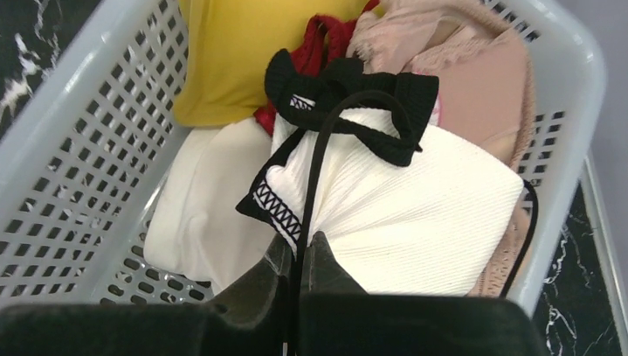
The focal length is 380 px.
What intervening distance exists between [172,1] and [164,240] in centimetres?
13.1

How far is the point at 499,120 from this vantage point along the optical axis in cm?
24.7

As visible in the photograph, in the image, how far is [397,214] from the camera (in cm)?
15.4

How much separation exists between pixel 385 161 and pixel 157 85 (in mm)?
145

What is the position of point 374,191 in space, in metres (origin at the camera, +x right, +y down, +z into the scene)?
(0.024, 0.005, 0.153)

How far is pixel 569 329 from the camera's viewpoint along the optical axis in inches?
13.40

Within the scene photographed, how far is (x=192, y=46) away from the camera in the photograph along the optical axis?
210 millimetres

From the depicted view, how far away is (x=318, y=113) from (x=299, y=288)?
8.0 centimetres

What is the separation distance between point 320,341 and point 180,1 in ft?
0.674

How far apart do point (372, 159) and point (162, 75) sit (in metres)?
0.140

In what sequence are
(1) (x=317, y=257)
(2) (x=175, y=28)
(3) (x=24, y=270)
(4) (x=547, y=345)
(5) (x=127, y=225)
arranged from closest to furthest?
(1) (x=317, y=257) < (3) (x=24, y=270) < (2) (x=175, y=28) < (5) (x=127, y=225) < (4) (x=547, y=345)

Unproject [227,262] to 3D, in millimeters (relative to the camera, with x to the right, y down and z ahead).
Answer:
(-49, 48, 215)

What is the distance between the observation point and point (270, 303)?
0.076 metres

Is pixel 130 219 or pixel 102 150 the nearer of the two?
pixel 102 150

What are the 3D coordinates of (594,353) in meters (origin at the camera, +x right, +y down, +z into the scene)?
(0.267, 0.167, 0.344)

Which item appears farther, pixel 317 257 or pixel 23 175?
pixel 23 175

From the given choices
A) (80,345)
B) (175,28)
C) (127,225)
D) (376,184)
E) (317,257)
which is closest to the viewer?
(80,345)

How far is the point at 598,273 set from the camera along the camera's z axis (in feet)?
1.170

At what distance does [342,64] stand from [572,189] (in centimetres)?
16.7

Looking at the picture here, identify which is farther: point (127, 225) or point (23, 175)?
point (127, 225)

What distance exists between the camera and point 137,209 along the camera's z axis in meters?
0.254

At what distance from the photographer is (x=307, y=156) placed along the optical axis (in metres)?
0.150

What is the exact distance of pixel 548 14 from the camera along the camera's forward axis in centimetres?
24.4
